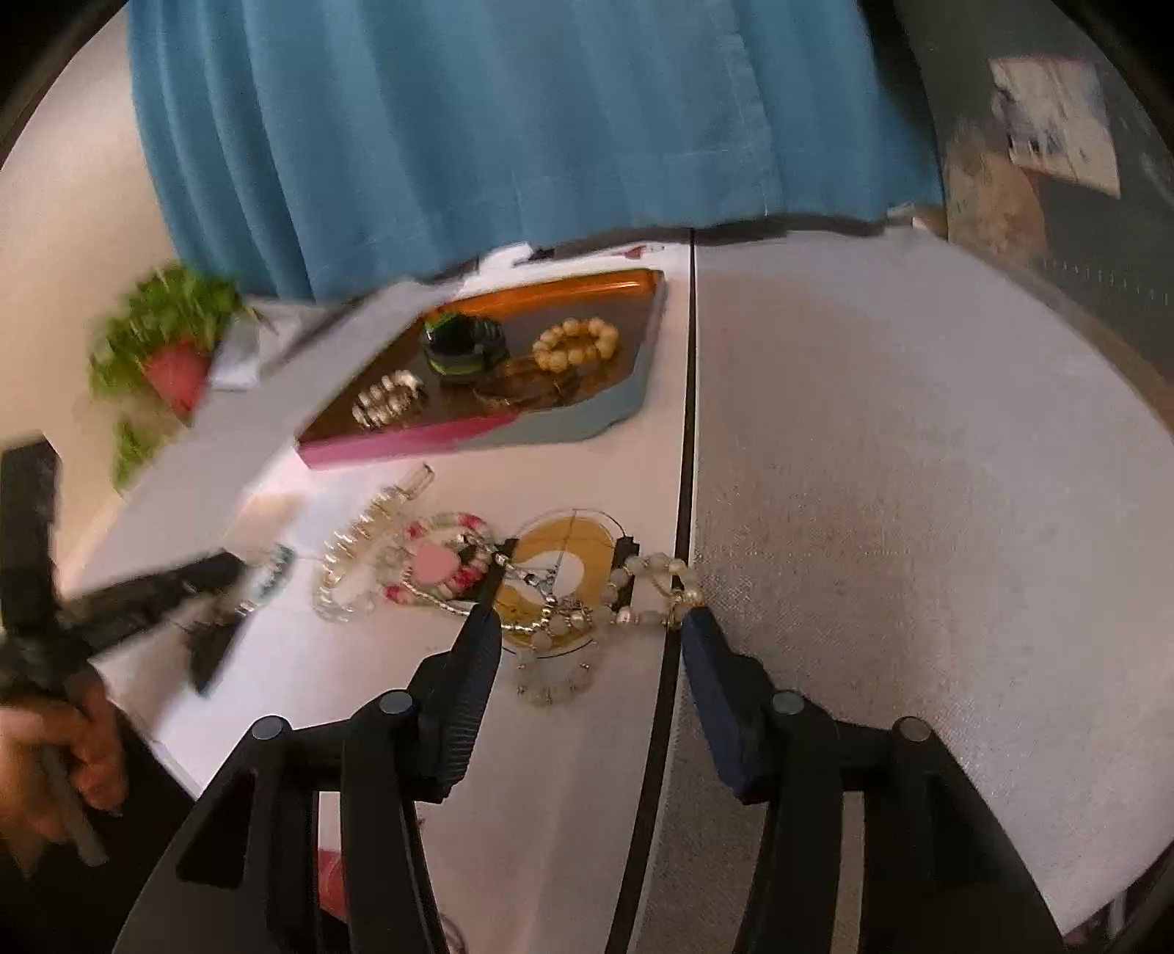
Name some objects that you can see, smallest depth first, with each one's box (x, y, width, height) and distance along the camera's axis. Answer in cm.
1. white beaded bracelet: [601, 553, 104, 76]; 14.3 cm
2. brown tray: [299, 269, 366, 197]; 26.1 cm
3. brown bracelet: [473, 357, 105, 52]; 26.4 cm
4. yellow beaded bracelet: [532, 317, 87, 57]; 28.6 cm
5. black wristwatch: [420, 311, 88, 72]; 29.7 cm
6. pearl bracelet: [351, 370, 75, 60]; 30.5 cm

